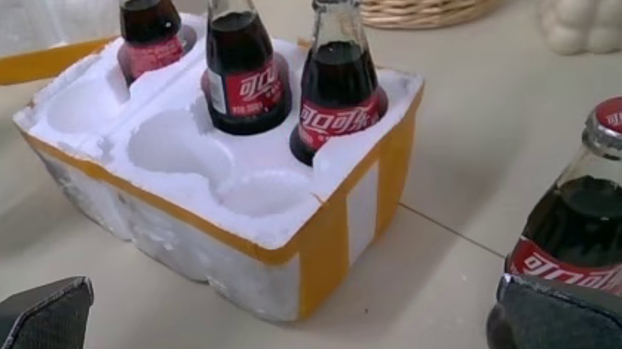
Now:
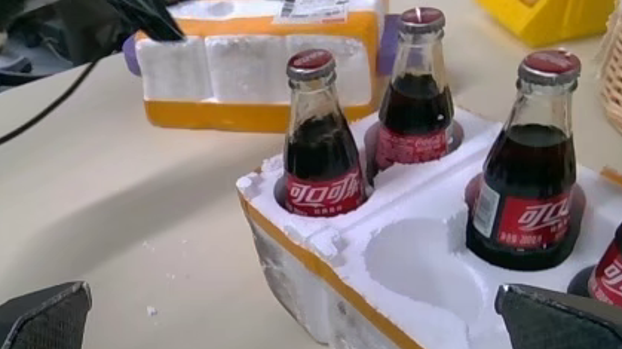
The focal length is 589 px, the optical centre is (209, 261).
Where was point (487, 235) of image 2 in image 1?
[224, 112]
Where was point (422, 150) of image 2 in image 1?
[162, 56]
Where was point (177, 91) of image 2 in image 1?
out of view
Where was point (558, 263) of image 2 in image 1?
[282, 120]
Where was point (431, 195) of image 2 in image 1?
[174, 90]
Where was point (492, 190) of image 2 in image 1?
[215, 74]
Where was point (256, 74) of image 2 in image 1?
[21, 24]
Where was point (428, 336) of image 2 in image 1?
[182, 196]
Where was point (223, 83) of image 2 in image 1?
out of view
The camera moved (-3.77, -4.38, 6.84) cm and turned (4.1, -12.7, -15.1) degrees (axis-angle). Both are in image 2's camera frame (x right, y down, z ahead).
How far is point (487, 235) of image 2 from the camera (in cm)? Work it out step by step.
Match in image 1: (224, 112)
Lens distortion: small
Without the rotation = (224, 112) rotated by (-4.1, 12.7, 15.1) degrees = (389, 178)
Shift in x = 389 - 487 = -98 px
Pixels from centre = 389 - 209 = 180 px
Depth = (focal length * move right - pixels from centre * move ahead) / shift = (589 * (-3.77) - 180 * 6.84) / (-98) = (-2220.53 - 1231.2) / (-98) = -3451.73 / (-98) = 35.2 cm
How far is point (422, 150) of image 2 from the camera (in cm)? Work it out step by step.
Match in image 1: (162, 56)
Lens distortion: small
Without the rotation = (162, 56) rotated by (-4.1, 12.7, 15.1) degrees = (341, 111)
Shift in x = 341 - 422 = -81 px
Pixels from centre = 341 - 209 = 132 px
Depth = (focal length * move right - pixels from centre * move ahead) / shift = (589 * (-3.77) - 132 * 6.84) / (-81) = (-2220.53 - 902.88) / (-81) = -3123.41 / (-81) = 38.6 cm
